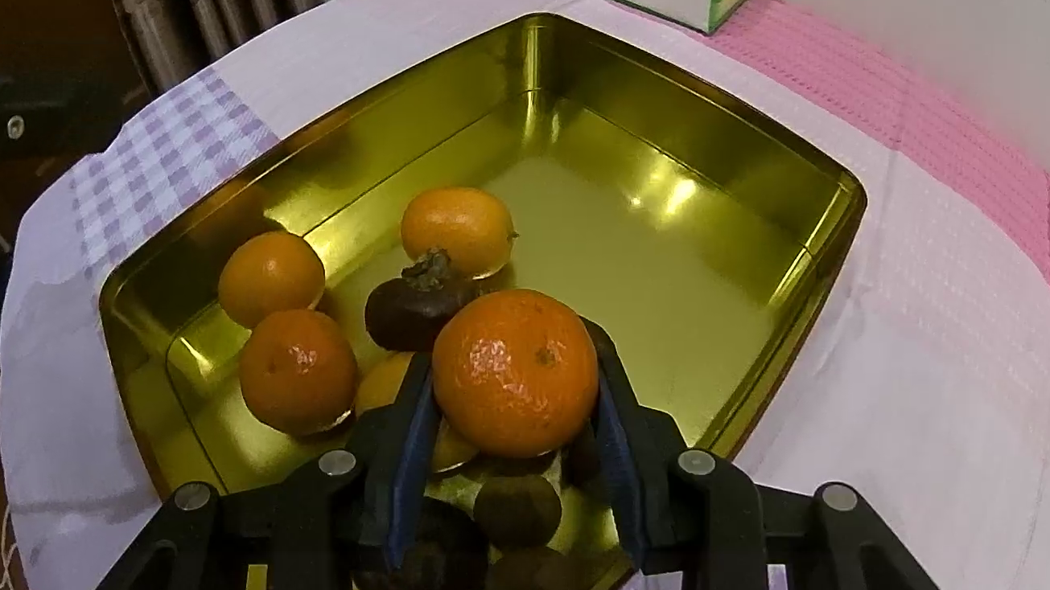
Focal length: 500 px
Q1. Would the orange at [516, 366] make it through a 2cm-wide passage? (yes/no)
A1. no

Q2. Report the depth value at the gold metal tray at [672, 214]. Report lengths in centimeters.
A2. 20.6

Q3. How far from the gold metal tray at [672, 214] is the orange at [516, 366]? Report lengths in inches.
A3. 5.1

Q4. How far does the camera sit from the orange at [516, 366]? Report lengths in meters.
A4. 0.102

